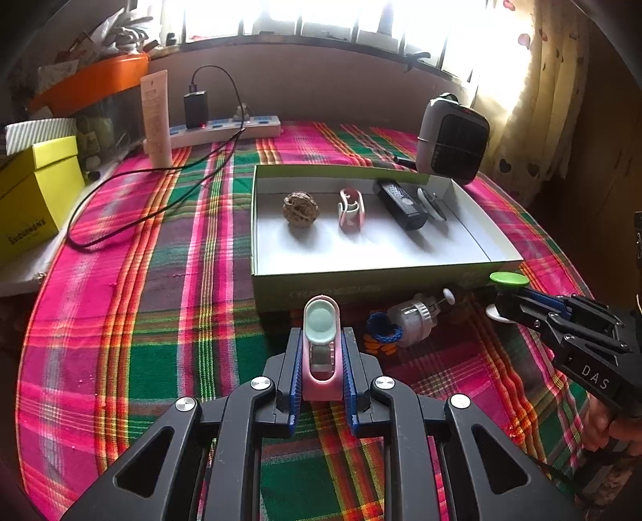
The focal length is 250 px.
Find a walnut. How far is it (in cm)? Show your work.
Pixel: (299, 206)
Edge pixels: (288, 194), (311, 224)
Span in pixels = sqrt((311 - 288)**2 + (224 - 194)**2) = 38 px
True span ~ 3.2 cm
Depth = focal length * true span / span in pixels = 250 * 3.2 / 38 = 21.1 cm
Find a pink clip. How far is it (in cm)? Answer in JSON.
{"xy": [351, 209], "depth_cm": 22.8}
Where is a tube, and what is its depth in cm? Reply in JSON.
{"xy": [161, 116], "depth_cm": 22.7}
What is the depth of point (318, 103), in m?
0.52
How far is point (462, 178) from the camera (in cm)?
33.0
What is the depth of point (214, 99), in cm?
44.0
